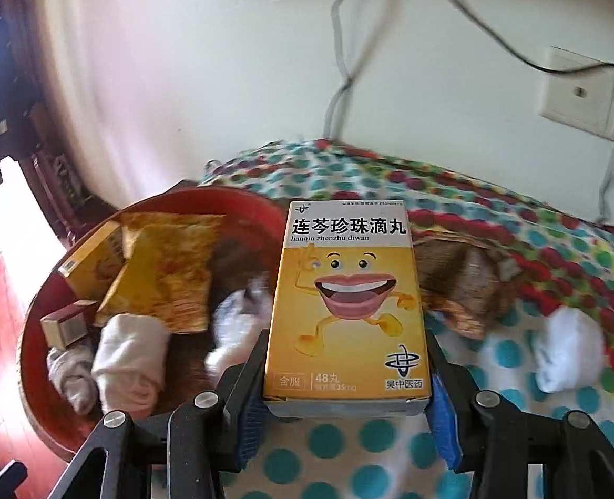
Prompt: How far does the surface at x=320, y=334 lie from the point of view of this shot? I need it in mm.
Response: ~99 mm

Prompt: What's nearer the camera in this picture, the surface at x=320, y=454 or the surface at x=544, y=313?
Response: the surface at x=320, y=454

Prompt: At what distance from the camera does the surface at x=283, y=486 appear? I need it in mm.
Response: ~161 mm

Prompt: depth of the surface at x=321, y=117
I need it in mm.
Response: ~467 mm

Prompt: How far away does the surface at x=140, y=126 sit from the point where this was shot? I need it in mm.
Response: ~853 mm

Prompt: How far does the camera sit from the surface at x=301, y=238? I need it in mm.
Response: ~123 mm

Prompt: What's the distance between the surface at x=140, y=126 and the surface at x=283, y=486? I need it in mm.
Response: ~1000 mm

